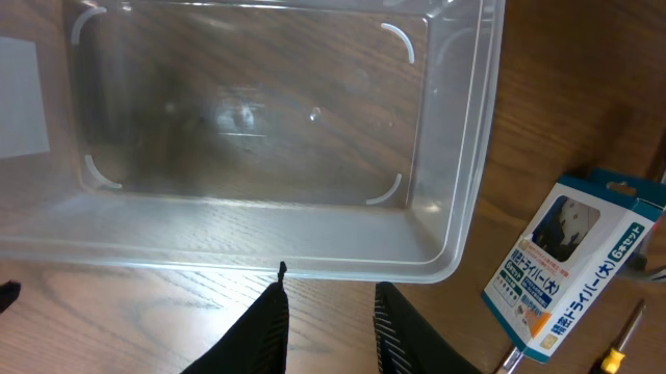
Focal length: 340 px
### Should the box at column 599, row 212 go left or right if it is to be horizontally centred in this photo?
left

### Quick one: in the image, is the container at column 241, row 135 right of the box at column 599, row 212 or left of it?
left

### To drag the box at column 599, row 212 across to the container at column 241, row 135, does it go up or down in the image?
up

